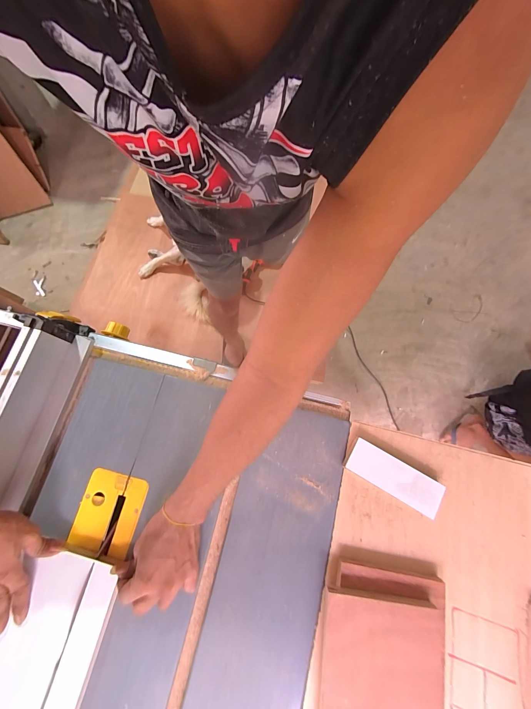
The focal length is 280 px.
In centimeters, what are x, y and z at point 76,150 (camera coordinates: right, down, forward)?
(-117.4, -126.3, 176.0)

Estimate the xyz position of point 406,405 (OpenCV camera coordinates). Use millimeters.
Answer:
(646, 232, 1298)

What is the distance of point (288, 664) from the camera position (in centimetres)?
38.0

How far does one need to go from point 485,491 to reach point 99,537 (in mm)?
593

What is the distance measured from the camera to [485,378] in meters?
1.308

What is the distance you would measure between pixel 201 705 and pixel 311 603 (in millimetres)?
185

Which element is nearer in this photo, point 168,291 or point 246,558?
point 246,558

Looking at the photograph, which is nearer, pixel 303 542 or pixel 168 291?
pixel 303 542

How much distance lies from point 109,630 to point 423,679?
41.3cm

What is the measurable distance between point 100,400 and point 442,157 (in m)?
0.535

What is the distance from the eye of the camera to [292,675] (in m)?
0.376

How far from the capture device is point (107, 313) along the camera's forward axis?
1340 millimetres

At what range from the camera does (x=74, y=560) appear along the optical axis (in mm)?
402

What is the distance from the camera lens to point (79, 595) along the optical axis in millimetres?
391

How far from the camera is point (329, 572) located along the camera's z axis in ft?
1.327

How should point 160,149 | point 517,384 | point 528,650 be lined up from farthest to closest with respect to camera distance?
point 517,384 > point 528,650 > point 160,149

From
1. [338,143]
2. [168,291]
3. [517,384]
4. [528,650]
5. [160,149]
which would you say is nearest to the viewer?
[338,143]

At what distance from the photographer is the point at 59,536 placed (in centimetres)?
42.6

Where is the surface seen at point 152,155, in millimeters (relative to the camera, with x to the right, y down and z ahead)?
(-101, -178, 254)

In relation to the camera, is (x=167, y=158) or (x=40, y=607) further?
(x=40, y=607)

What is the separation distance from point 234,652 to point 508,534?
0.423m

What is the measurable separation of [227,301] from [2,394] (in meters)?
0.513

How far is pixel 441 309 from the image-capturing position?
1397 mm
